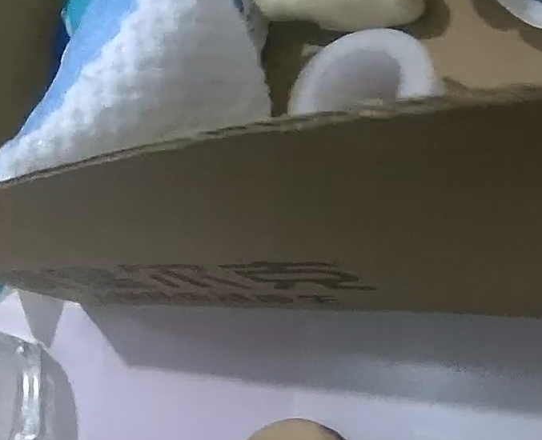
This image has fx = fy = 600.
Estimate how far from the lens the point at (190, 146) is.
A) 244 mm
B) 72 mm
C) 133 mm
B

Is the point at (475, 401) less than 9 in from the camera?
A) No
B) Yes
B

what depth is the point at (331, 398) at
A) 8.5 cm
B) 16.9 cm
B

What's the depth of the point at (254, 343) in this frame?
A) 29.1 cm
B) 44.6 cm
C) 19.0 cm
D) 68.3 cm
C

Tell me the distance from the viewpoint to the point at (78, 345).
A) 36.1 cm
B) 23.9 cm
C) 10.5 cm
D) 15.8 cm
B

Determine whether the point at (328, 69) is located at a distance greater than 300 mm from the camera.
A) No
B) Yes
A

